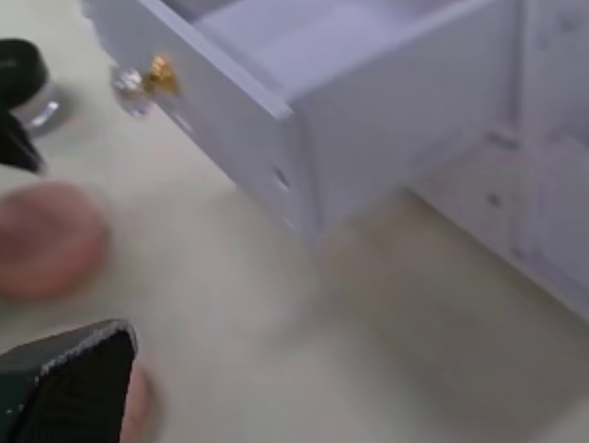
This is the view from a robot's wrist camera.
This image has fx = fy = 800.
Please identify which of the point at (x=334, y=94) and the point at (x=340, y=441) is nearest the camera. the point at (x=334, y=94)
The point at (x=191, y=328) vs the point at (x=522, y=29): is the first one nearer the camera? nope
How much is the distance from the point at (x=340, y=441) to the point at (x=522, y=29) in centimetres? around 13.7cm
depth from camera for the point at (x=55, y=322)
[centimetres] around 31.6cm
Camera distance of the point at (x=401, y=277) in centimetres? around 30.4cm
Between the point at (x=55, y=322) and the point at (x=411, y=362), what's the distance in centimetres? around 13.9cm
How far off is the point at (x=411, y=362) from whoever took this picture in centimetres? around 27.4cm
